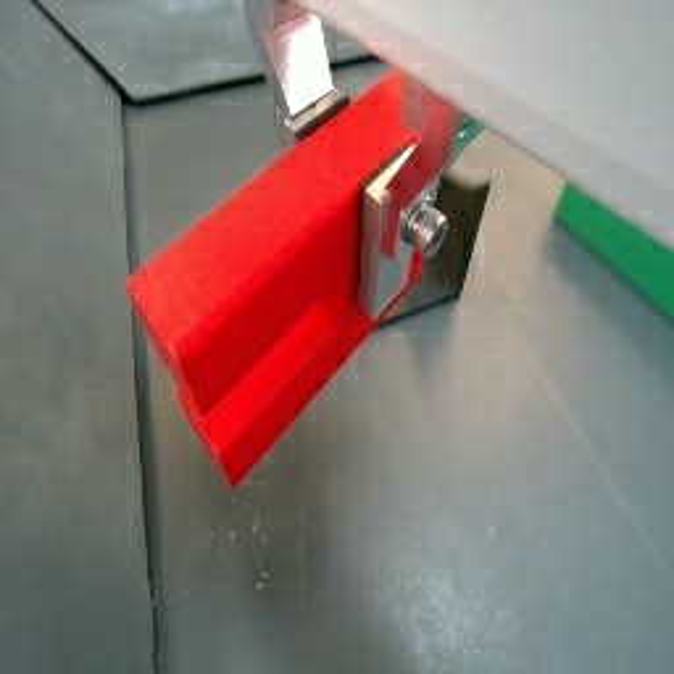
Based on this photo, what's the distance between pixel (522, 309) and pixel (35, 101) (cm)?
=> approx. 39 centimetres
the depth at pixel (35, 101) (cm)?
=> approx. 32 centimetres
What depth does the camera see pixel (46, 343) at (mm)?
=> approx. 221 millimetres
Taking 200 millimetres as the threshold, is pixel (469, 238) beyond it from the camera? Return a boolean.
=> true
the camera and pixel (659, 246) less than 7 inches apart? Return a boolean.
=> false
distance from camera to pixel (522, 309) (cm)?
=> approx. 30 centimetres
